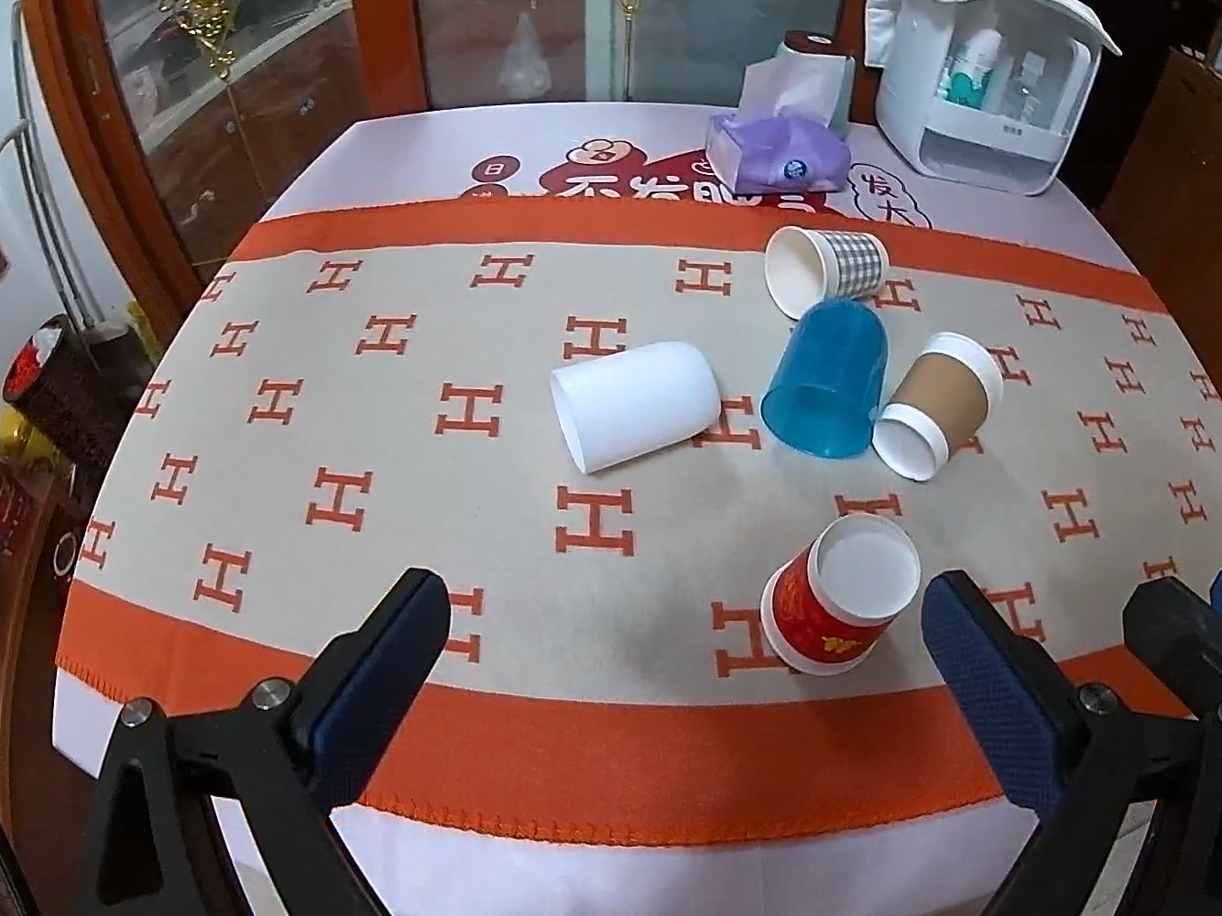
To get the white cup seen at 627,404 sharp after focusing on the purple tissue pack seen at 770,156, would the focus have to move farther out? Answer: no
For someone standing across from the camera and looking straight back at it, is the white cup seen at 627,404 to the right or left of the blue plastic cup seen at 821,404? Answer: right
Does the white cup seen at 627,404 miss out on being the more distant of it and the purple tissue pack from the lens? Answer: yes
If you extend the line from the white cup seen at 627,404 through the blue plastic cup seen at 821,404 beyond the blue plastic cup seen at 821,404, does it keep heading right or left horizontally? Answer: right
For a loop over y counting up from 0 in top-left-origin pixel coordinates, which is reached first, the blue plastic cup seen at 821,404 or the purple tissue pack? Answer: the purple tissue pack
